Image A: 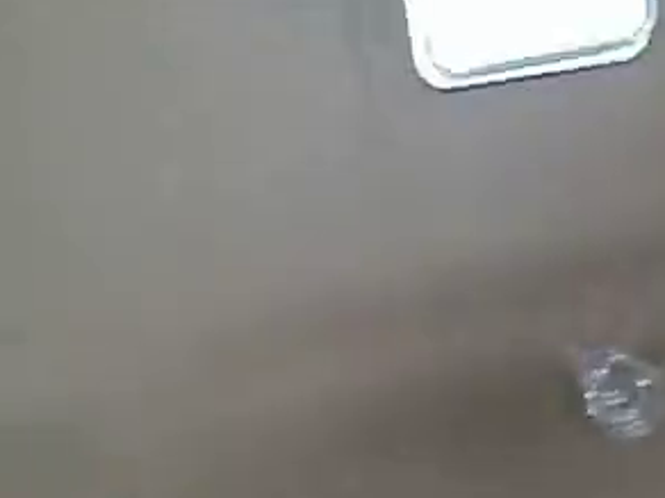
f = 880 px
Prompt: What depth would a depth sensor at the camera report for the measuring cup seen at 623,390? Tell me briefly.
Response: I'd say 57.6 cm.

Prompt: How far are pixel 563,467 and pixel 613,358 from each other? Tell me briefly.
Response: Somewhere around 8.5 cm.

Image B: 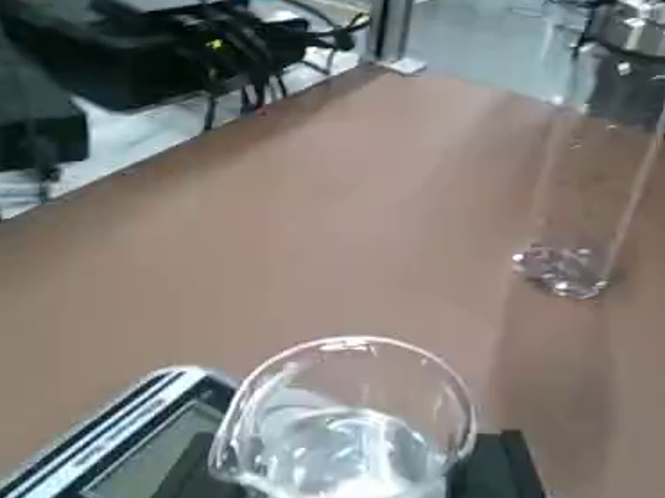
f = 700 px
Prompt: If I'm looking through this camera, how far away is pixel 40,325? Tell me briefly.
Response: Maybe 34.1 cm.

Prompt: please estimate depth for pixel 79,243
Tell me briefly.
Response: 40.5 cm from the camera.

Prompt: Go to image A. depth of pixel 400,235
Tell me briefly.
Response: About 57.9 cm.

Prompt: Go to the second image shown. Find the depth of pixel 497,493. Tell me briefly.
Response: Looks like 12.1 cm.

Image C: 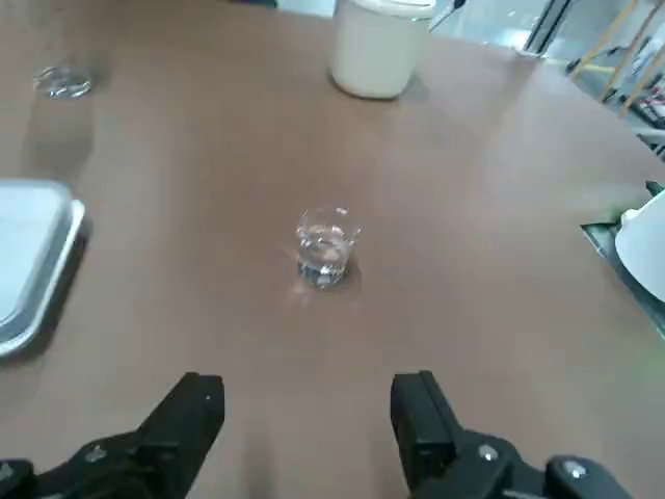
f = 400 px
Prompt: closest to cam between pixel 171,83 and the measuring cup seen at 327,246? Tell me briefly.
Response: The measuring cup seen at 327,246, by the look of it.

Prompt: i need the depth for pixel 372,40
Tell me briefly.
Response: It's 54.4 cm away.

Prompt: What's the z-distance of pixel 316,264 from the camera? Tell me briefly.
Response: It's about 35.7 cm away.

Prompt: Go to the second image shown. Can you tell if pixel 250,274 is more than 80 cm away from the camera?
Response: No

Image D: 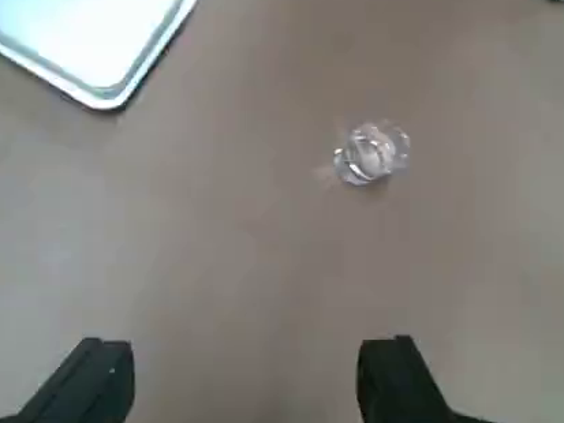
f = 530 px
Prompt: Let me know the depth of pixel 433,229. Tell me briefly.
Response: Looks like 52.2 cm.

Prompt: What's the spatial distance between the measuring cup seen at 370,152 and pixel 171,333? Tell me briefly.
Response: About 23.6 cm.

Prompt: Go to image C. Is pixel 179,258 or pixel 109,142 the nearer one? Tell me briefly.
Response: Should be pixel 179,258.

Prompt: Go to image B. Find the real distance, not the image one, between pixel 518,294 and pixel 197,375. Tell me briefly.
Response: They're about 20.6 cm apart.

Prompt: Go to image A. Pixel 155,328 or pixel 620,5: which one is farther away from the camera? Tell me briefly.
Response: Pixel 155,328 sits farther back.

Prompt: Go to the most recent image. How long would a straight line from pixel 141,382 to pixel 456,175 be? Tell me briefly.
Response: Around 35.9 cm.

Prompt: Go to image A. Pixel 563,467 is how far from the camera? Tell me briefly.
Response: Looks like 59.2 cm.

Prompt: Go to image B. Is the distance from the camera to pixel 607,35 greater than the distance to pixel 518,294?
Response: No

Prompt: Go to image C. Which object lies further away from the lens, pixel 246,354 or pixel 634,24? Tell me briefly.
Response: It's pixel 634,24.

